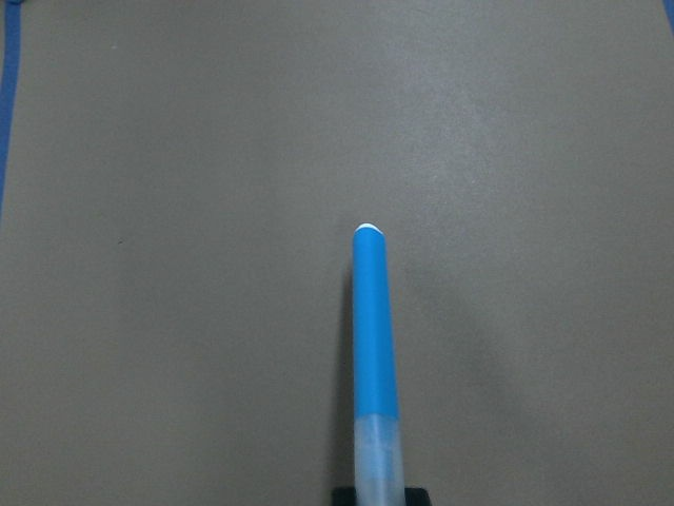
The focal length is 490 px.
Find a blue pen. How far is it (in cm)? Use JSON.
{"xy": [380, 484], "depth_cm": 14.3}
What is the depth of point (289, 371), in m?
0.224
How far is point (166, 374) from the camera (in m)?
0.226
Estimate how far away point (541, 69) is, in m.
0.267
